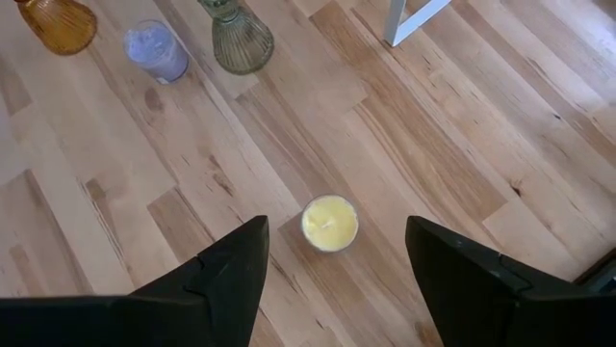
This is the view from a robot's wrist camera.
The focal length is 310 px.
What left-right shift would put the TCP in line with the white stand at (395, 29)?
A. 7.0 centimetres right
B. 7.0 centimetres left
A. 7.0 centimetres right
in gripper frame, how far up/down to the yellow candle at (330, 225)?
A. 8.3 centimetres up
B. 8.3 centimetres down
B. 8.3 centimetres down
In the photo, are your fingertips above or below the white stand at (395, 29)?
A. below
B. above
A. below
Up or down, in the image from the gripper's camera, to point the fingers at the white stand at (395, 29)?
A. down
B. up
B. up
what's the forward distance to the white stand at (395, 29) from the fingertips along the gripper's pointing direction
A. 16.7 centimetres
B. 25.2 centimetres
B. 25.2 centimetres
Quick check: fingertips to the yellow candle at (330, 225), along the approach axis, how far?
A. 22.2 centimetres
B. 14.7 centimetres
B. 14.7 centimetres
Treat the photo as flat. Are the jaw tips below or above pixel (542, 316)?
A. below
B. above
B. above
